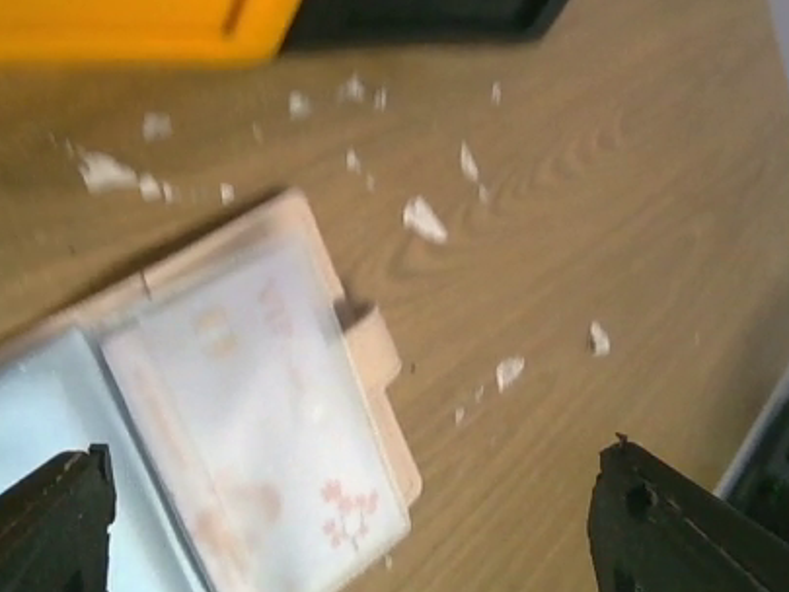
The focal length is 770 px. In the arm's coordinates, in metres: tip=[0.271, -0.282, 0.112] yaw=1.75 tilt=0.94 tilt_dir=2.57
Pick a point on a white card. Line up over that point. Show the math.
White card: at (236, 378)
Spot straight below the gripper: (56, 444)
Error right in the image: about 0.045 m
Error up in the image: about 0.013 m
Image right, in the arm's axes = (cos(yaw), sin(yaw)) = (cos(1.75), sin(1.75)) = (-0.178, 0.984)
Image up, in the arm's axes = (-sin(yaw), cos(yaw)) = (-0.984, -0.178)
Move = error right * image right + error up * image up = 0.045 * (-0.178, 0.984) + 0.013 * (-0.984, -0.178) = (-0.021, 0.042) m
New position = tip + move = (0.271, -0.282) + (-0.021, 0.042) = (0.250, -0.240) m
Distance to move = sqrt((-0.021)^2 + 0.042^2) = 0.047 m
Lined up before moving (within 0.02 m)? 0.047 >= 0.02, so no
